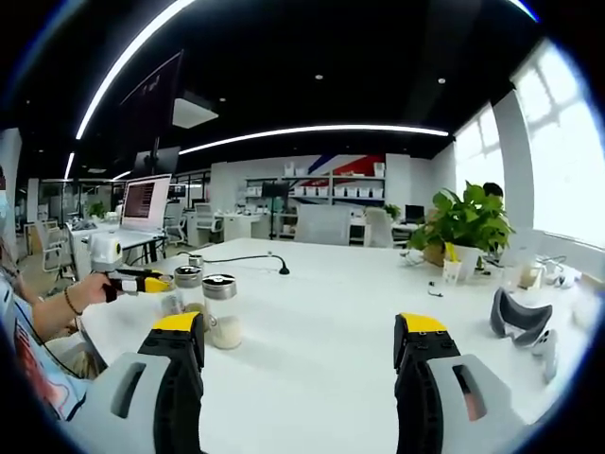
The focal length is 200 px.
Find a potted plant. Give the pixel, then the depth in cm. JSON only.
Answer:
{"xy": [468, 227], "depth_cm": 51.4}

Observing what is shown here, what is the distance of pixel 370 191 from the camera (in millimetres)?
4891

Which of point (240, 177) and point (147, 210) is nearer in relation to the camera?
point (147, 210)

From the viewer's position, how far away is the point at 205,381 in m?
0.190

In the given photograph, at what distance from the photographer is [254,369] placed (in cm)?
23.6

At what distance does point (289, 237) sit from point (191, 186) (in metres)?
3.396

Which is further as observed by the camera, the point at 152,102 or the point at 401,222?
the point at 401,222

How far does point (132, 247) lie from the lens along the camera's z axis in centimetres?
48.4

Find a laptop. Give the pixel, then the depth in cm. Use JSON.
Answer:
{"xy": [143, 200], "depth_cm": 67.3}

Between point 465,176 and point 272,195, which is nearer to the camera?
point 465,176

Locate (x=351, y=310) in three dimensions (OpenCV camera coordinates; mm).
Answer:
(119, 199, 431)

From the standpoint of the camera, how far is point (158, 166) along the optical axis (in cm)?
159.3

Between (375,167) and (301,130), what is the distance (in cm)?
230.2

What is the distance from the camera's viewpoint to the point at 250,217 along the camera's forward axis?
3.892 m

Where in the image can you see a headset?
(518, 317)

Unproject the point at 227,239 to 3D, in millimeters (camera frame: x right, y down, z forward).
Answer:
(-1398, 257, 3625)

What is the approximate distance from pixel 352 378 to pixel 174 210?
3.084 m

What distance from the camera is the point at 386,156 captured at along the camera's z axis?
15.611ft

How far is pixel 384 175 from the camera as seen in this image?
4.767 metres

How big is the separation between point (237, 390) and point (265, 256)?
72.6 cm
